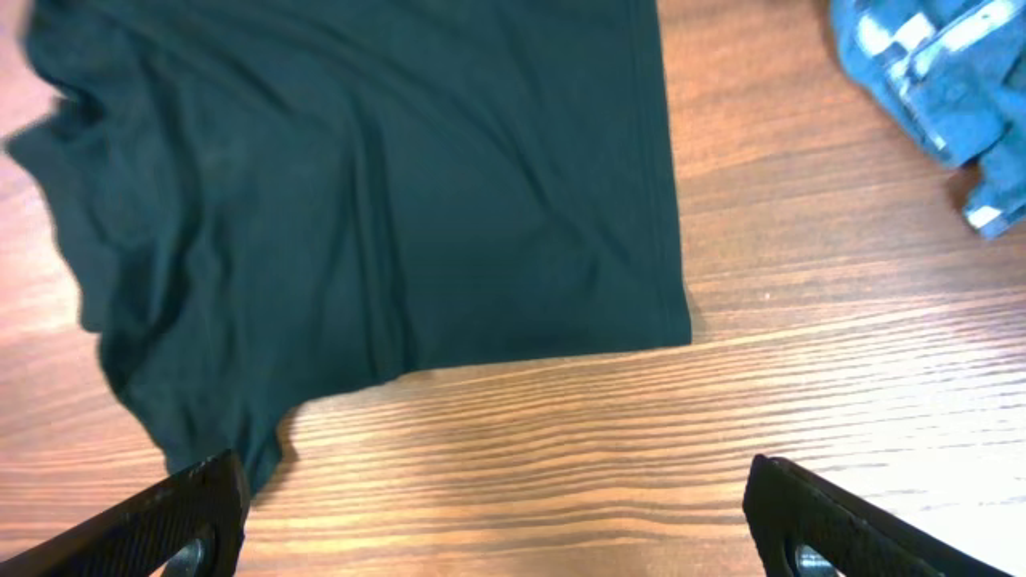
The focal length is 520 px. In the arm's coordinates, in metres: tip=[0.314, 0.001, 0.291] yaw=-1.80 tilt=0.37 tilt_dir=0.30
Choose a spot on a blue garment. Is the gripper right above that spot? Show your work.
Blue garment: at (932, 50)
Going straight down, the gripper lands at: (588, 292)
Gap right in the picture ≈ 0.199 m
Gap up in the picture ≈ 0.153 m
Picture right, in the arm's axes = (cos(yaw), sin(yaw)) = (cos(-1.80), sin(-1.80)) = (-0.227, -0.974)
Picture up, in the arm's axes = (-sin(yaw), cos(yaw)) = (0.974, -0.227)
Move = gap right × picture right + gap up × picture up = 0.199 × (-0.227, -0.974) + 0.153 × (0.974, -0.227) = (0.104, -0.229) m
Target = tip + move = (0.314, 0.001) + (0.104, -0.229) = (0.418, -0.228) m
Distance to move = √(0.104² + (-0.229)²) = 0.252 m
Lined up (within 0.02 m)? 0.252 ≥ 0.02, so no
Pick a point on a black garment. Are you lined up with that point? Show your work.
Black garment: at (355, 177)
Going straight down, the gripper lands at: (588, 292)
Gap right in the picture ≈ -0.189 m
Gap up in the picture ≈ 0.086 m
Picture right, in the arm's axes = (cos(yaw), sin(yaw)) = (cos(-1.80), sin(-1.80)) = (-0.227, -0.974)
Picture up, in the arm's axes = (-sin(yaw), cos(yaw)) = (0.974, -0.227)
Move = gap right × picture right + gap up × picture up = -0.189 × (-0.227, -0.974) + 0.086 × (0.974, -0.227) = (0.127, 0.165) m
Target = tip + move = (0.314, 0.001) + (0.127, 0.165) = (0.441, 0.166) m
Distance to move = √(0.127² + 0.165²) = 0.208 m
Lined up (within 0.02 m)? 0.208 ≥ 0.02, so no
